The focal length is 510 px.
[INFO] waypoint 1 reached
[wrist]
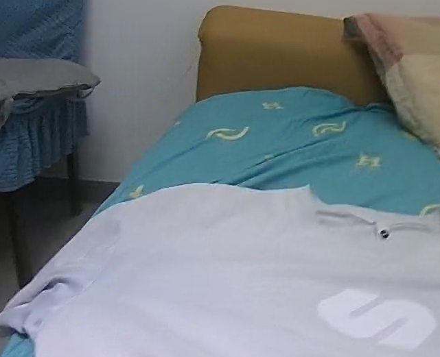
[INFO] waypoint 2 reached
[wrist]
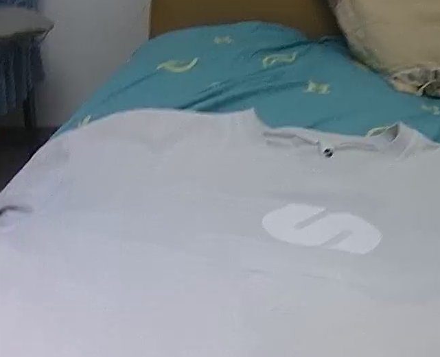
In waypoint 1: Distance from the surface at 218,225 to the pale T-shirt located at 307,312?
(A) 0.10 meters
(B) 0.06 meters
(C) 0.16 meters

C

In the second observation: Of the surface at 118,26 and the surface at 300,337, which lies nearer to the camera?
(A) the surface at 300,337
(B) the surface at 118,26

A

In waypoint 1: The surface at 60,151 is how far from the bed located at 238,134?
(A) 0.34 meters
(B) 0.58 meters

B

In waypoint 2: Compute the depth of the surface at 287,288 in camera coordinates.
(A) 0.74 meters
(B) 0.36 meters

B

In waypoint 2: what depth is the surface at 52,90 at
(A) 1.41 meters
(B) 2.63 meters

A

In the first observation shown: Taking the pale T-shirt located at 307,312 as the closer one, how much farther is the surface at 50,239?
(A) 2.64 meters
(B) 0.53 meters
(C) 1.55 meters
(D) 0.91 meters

D

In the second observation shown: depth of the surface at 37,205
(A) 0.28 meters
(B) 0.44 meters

B

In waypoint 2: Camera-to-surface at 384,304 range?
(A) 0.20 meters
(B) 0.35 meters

B

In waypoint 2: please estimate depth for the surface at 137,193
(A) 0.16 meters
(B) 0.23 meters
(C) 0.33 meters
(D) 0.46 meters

D

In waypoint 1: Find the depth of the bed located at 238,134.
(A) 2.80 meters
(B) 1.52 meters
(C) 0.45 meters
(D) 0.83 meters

D

